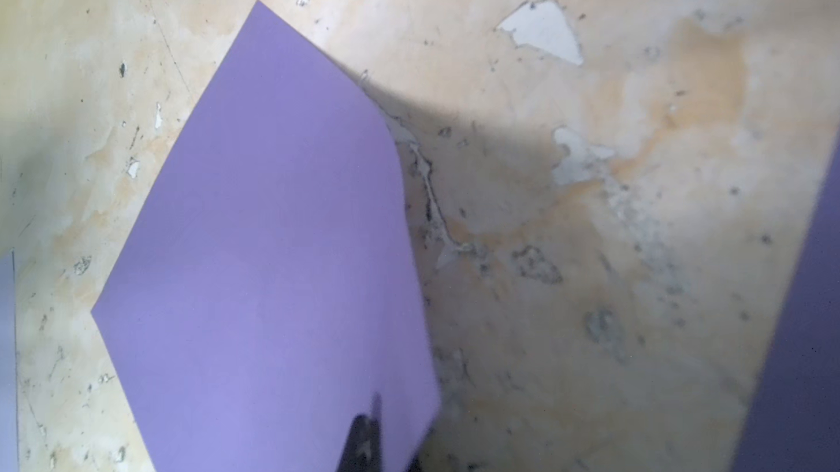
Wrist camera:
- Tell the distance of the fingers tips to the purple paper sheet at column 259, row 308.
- I estimate 0.047 m.
